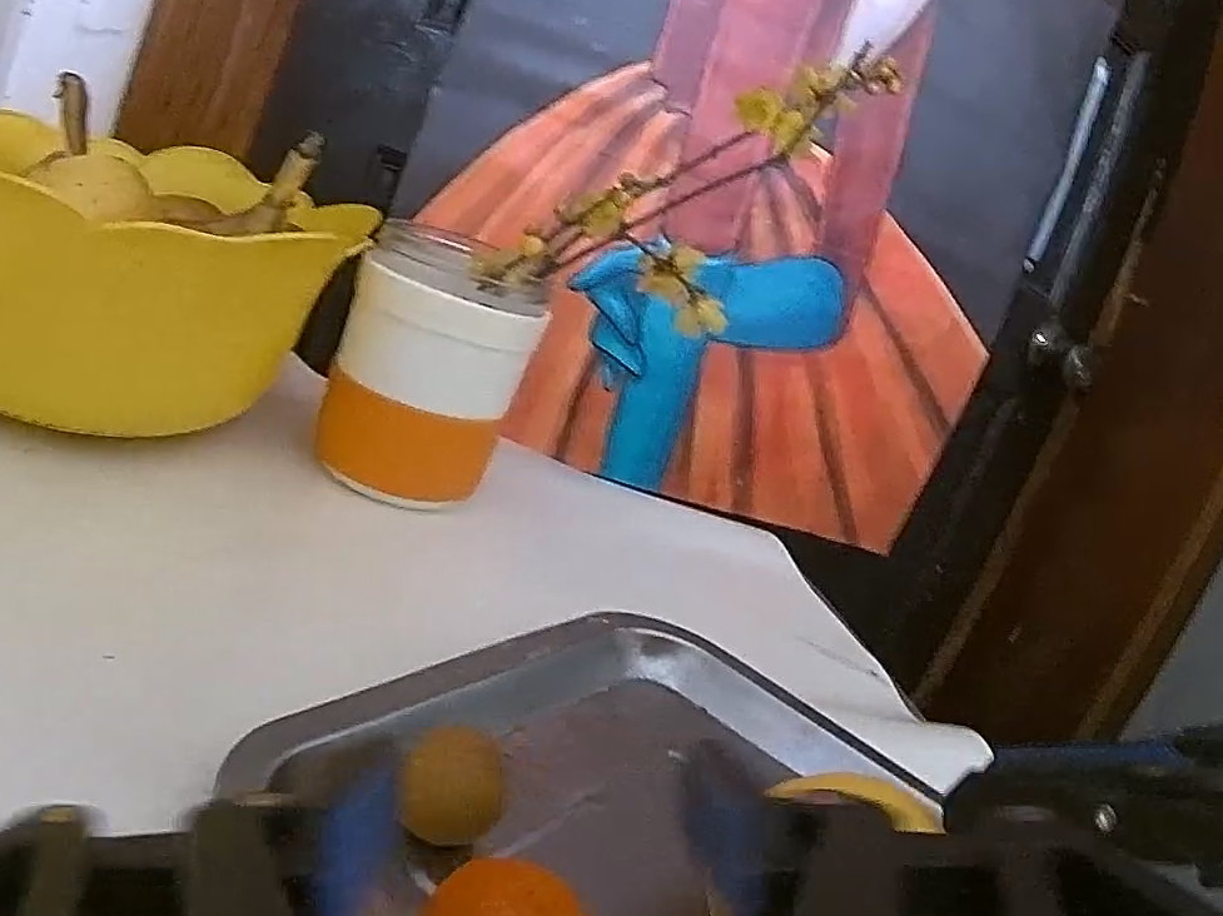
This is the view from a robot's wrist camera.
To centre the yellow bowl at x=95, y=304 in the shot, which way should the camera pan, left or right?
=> left
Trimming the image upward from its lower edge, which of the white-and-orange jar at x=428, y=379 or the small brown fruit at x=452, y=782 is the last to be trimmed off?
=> the white-and-orange jar
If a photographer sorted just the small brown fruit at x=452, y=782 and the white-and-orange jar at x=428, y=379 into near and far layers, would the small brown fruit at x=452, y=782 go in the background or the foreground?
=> the foreground
